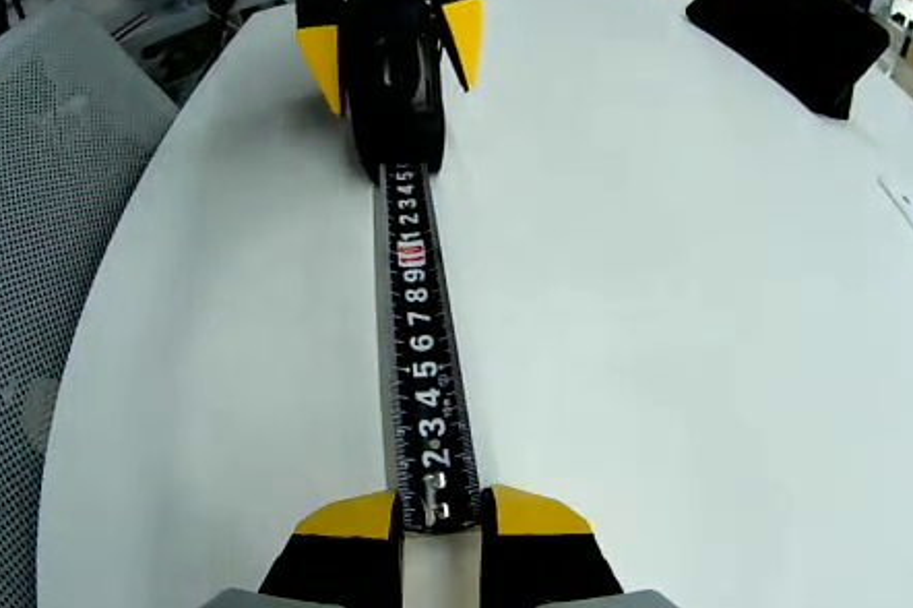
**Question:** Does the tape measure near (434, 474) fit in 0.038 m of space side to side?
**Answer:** Yep

